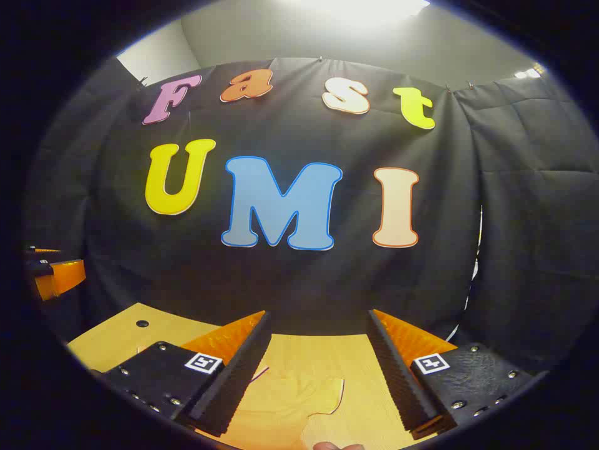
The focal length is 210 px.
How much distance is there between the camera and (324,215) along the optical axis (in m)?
0.61

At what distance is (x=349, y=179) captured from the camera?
610mm

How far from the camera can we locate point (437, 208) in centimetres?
58.3

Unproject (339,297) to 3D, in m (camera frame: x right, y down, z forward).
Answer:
(0.132, 0.276, 0.624)

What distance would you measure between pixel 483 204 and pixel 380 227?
1.511 ft

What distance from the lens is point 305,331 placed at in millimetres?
631

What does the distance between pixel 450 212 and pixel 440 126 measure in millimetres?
427

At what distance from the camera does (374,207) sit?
60.7 centimetres

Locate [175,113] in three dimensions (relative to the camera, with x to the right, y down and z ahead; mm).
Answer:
(-552, -540, 607)

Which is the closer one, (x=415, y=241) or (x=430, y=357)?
(x=430, y=357)

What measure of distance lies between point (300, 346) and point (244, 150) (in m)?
0.74

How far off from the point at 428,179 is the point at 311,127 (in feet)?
1.53

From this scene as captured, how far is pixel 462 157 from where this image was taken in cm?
56.1

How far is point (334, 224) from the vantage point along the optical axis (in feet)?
2.02

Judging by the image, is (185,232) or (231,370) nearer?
(231,370)

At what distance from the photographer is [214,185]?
614 millimetres

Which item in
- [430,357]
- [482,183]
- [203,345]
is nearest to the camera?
[430,357]

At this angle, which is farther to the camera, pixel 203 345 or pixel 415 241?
pixel 415 241

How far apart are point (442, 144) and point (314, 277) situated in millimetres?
759

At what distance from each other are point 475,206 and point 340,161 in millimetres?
567

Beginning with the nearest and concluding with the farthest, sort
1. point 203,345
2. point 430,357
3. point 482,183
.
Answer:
point 430,357, point 203,345, point 482,183

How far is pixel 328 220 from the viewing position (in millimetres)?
615

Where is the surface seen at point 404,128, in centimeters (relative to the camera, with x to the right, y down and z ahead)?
(38.1, -42.0, 59.8)
